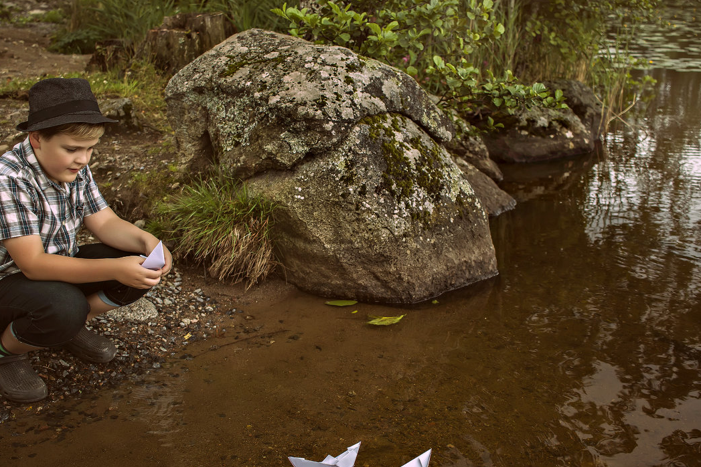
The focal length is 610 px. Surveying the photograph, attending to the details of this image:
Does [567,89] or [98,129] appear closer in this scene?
[98,129]

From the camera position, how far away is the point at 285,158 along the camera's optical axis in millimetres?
4155

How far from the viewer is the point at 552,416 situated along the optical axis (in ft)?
9.70

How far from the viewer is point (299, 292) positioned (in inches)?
166

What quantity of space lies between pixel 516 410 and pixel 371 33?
3763 mm

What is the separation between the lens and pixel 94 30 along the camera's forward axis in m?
9.52

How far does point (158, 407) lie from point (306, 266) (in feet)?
4.94

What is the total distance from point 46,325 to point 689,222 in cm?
509

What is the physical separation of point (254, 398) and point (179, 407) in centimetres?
36

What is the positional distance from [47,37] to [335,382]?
32.4ft

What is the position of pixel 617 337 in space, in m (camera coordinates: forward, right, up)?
(3.67, 1.61, -0.63)

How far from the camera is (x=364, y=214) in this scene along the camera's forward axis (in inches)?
159

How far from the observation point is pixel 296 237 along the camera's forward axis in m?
4.16

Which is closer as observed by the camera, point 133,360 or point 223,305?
point 133,360

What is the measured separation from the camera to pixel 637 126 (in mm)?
8907

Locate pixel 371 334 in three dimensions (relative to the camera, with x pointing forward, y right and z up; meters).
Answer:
(3.71, 0.13, -0.62)

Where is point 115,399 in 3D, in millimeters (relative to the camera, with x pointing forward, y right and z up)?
(2999, -1168, -824)

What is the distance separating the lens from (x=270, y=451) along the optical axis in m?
2.66

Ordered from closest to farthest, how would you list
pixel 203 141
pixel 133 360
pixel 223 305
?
pixel 133 360 < pixel 223 305 < pixel 203 141

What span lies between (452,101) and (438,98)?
0.15 m

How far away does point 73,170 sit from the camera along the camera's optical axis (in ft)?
9.21

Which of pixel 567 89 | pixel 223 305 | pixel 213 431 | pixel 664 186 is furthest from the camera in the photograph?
pixel 567 89

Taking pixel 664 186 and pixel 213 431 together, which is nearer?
pixel 213 431
